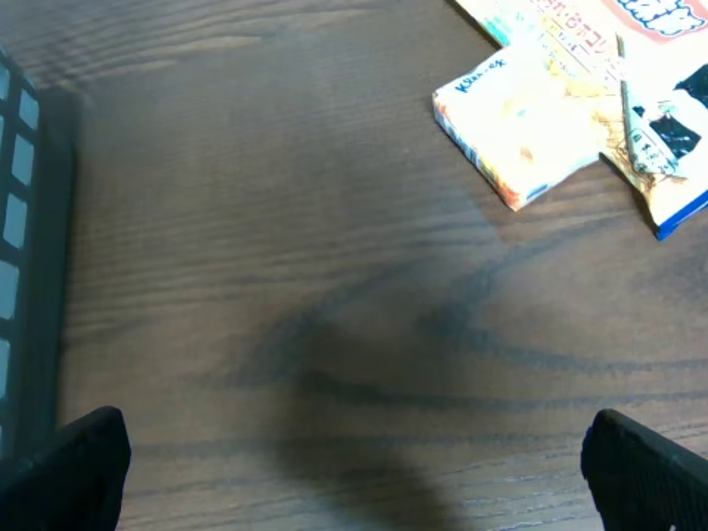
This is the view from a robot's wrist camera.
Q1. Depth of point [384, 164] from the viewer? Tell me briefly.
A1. Point [384, 164] appears at a camera distance of 26.6 cm.

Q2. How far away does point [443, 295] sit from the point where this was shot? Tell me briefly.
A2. In this image, the depth of point [443, 295] is roughly 23.4 cm.

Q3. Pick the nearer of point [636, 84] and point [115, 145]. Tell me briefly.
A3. From the camera's viewpoint, the closer of point [636, 84] and point [115, 145] is point [636, 84].

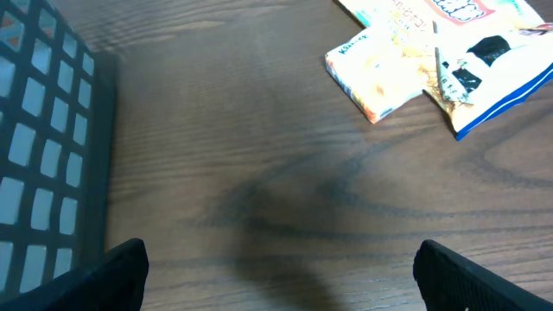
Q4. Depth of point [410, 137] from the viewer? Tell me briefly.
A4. Point [410, 137] appears at a camera distance of 23.4 cm.

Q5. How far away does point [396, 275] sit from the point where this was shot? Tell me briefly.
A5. In this image, the depth of point [396, 275] is roughly 20.0 cm.

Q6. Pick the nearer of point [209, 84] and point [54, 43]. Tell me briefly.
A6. From the camera's viewpoint, the closer of point [209, 84] and point [54, 43] is point [54, 43].

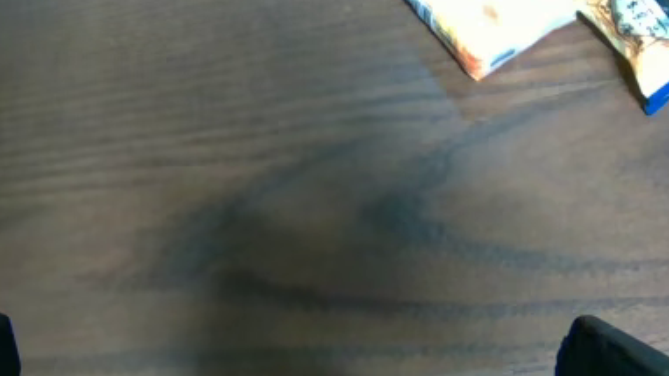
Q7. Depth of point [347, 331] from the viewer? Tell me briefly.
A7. Point [347, 331] appears at a camera distance of 22.2 cm.

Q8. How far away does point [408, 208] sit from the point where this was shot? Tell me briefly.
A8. In this image, the depth of point [408, 208] is roughly 23.3 cm.

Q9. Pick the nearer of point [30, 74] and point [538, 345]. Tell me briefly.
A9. From the camera's viewpoint, the closer of point [30, 74] and point [538, 345] is point [538, 345].

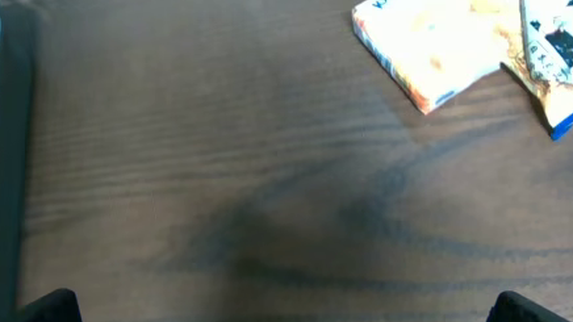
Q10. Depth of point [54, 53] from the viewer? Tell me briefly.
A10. Point [54, 53] appears at a camera distance of 30.4 cm.

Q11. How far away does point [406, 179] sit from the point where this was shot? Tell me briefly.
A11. In this image, the depth of point [406, 179] is roughly 23.3 cm.

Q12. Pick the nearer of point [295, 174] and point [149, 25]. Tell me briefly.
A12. From the camera's viewpoint, the closer of point [295, 174] and point [149, 25] is point [295, 174].

